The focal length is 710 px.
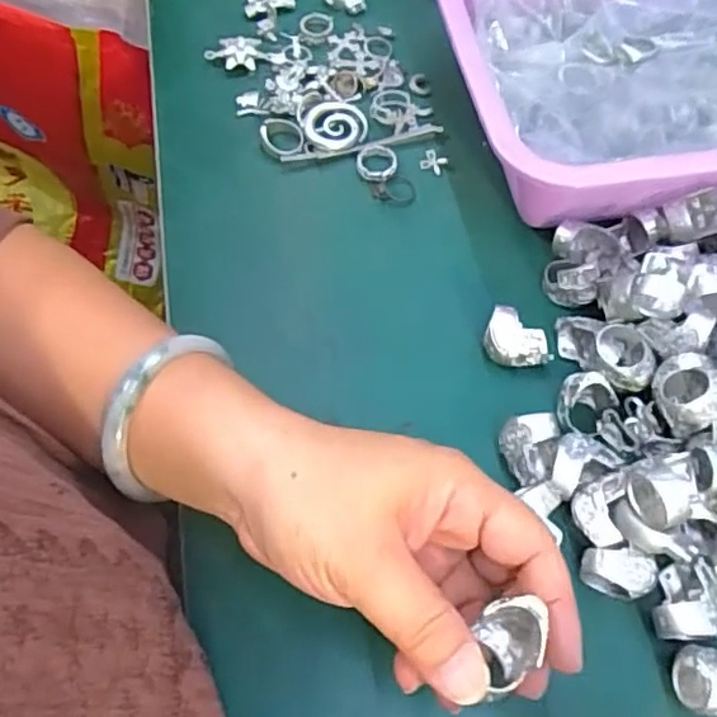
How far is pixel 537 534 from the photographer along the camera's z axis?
0.795 ft

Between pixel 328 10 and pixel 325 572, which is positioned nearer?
pixel 325 572

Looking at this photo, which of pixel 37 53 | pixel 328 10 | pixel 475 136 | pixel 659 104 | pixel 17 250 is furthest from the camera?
pixel 37 53

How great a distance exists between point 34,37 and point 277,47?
250 mm

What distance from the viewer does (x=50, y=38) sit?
570 mm

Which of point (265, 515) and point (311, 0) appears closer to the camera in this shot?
point (265, 515)

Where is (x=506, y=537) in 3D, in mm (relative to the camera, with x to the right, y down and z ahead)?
(50, 59, 243)

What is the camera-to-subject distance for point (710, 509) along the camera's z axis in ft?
1.009

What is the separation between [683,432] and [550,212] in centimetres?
12.8

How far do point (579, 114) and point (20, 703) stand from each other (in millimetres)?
370

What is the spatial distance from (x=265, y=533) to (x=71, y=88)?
1.785 feet

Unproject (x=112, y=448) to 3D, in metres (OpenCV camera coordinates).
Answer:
(-0.092, 0.032, 0.271)

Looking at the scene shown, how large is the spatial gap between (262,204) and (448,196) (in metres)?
0.111

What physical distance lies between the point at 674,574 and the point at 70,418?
0.858ft

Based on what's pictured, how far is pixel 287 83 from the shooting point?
1.444 feet

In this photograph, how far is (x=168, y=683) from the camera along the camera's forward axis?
24.1 centimetres

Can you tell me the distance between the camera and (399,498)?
0.787 ft

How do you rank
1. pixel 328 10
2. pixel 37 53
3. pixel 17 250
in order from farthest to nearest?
1. pixel 37 53
2. pixel 328 10
3. pixel 17 250

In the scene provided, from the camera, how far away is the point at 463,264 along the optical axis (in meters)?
0.386

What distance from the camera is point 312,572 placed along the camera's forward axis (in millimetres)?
234

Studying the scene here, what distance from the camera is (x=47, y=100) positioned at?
2.166 ft

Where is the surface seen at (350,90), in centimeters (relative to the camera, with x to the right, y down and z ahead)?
(-0.5, -17.5, 44.3)

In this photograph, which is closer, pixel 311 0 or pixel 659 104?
pixel 659 104
